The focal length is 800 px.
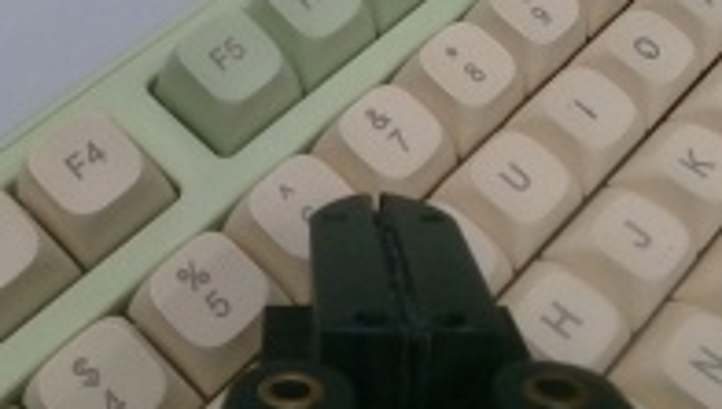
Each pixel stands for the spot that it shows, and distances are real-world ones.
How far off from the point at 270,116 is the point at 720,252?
7.4cm

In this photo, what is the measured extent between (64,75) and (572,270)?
0.114m

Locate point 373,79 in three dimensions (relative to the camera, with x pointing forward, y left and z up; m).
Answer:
(0.137, -0.002, 0.021)

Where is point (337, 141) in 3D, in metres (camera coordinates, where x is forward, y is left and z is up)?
(0.123, 0.004, 0.010)

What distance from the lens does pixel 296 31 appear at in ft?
0.431

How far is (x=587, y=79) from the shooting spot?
138mm

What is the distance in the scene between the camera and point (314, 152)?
12.4 cm

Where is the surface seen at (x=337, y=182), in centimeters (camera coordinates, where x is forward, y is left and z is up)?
(12.0, 0.4, 0.3)

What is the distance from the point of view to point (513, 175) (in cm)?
12.8

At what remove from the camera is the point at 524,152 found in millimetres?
130

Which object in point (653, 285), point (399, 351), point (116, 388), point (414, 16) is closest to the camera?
point (399, 351)

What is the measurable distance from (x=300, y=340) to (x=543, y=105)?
69 mm

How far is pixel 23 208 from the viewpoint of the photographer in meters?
0.113

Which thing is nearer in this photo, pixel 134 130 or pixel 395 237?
pixel 395 237

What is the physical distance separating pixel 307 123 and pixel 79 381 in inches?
2.17

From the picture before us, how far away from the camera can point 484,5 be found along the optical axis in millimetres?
141

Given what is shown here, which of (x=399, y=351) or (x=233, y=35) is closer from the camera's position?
(x=399, y=351)

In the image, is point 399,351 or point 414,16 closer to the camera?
point 399,351

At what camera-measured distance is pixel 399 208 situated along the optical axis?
95 mm

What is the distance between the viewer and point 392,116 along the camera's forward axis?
5.01 inches

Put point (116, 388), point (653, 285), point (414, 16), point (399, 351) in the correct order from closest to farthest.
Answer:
point (399, 351) < point (116, 388) < point (653, 285) < point (414, 16)
